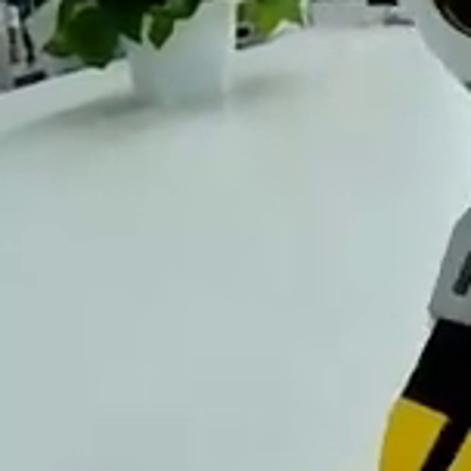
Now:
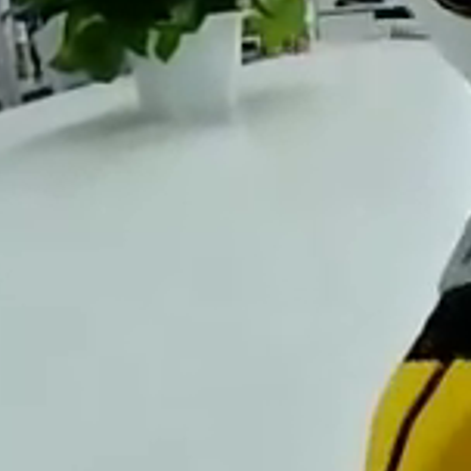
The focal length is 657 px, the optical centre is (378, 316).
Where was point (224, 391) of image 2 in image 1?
[220, 383]
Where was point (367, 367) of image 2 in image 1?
[362, 359]
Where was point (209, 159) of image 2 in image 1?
[202, 146]
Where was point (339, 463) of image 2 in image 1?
[335, 456]
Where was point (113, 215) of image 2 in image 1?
[106, 203]
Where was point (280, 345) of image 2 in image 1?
[275, 336]
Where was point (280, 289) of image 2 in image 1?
[275, 279]
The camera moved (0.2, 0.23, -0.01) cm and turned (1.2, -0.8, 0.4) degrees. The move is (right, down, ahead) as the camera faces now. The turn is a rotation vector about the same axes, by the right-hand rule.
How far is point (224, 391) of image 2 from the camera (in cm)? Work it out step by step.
Same point in image 1: (220, 383)
Lens distortion: small
Corrected for the turn = (220, 383) rotated by (-1.2, 0.8, -0.4) degrees = (230, 398)
Disparity in y = 398 - 391 = 7 px, too small to triangulate
Estimated depth ≈ 23.3 cm
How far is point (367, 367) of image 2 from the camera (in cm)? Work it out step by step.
Same point in image 1: (362, 359)
Lens distortion: small
Corrected for the turn = (362, 359) rotated by (-1.2, 0.8, -0.4) degrees = (372, 373)
Disparity in y = 373 - 367 = 6 px, too small to triangulate
Estimated depth ≈ 24.6 cm
